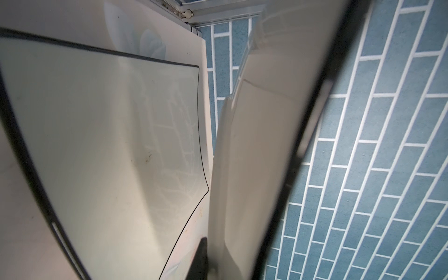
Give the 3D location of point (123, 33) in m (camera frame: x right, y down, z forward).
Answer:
(-0.085, -0.101, 0.141)

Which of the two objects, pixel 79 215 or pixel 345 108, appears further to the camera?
pixel 345 108

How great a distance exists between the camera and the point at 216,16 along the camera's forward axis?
33.4 centimetres

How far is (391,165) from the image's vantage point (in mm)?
356

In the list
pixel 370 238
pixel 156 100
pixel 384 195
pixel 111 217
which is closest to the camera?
pixel 111 217

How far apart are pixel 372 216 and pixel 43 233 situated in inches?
24.07

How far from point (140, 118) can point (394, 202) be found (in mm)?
578

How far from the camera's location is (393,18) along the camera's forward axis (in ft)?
0.895

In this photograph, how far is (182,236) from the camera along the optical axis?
28.1 centimetres

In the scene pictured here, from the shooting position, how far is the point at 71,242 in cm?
10.9

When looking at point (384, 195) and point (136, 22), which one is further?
point (384, 195)

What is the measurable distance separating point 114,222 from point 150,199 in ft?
0.156

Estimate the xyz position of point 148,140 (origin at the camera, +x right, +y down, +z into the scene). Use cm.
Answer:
(-7.9, -1.3, 18.0)

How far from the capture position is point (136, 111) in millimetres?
160

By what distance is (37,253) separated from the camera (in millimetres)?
92

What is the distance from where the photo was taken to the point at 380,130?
0.337 meters

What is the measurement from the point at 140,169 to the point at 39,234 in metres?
0.085

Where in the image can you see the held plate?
(254, 145)
